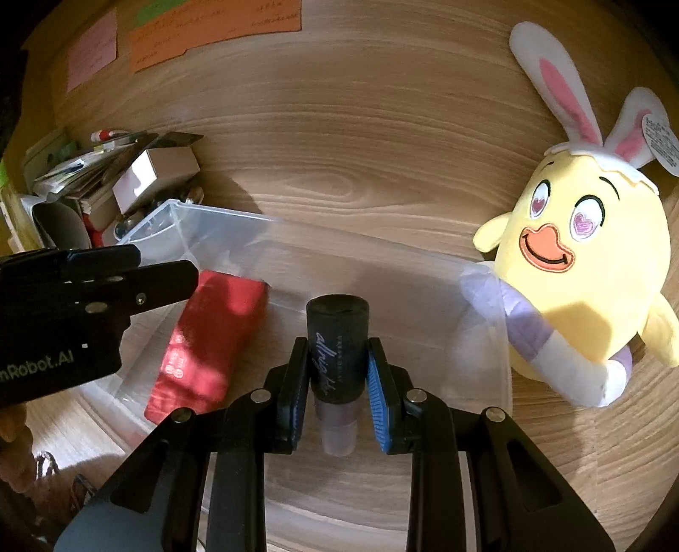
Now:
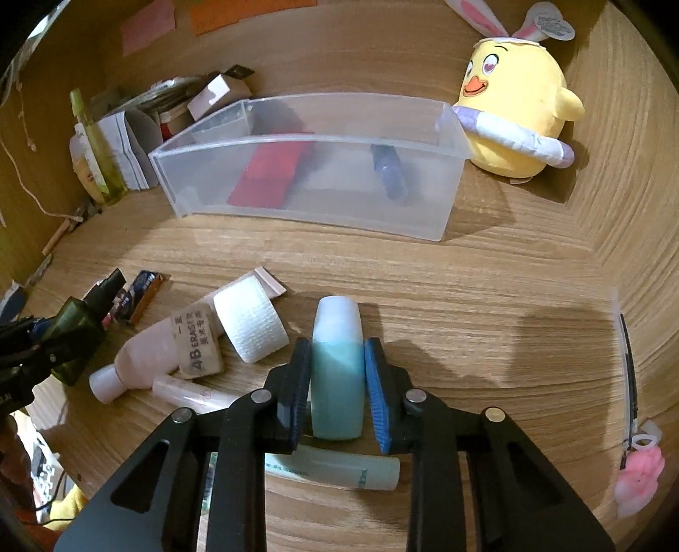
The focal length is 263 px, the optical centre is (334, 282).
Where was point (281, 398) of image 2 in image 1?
on the gripper
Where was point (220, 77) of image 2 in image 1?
[145, 156]
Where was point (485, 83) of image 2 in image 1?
[569, 255]
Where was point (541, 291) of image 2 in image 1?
out of view
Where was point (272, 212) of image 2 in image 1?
hidden
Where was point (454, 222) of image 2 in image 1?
hidden
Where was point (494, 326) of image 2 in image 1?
out of view
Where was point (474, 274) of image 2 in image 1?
out of view
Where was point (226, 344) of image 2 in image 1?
out of view
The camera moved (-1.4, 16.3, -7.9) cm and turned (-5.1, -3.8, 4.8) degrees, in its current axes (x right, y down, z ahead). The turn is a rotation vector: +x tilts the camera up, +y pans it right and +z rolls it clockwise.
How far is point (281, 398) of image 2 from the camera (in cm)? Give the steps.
In image 1: it moves with the camera, so can't triangulate
Depth by eye ≈ 7.8 cm
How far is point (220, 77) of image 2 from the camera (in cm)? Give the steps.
In image 1: (145, 156)
Lens distortion: too large to triangulate
Depth by eye ≈ 25.0 cm
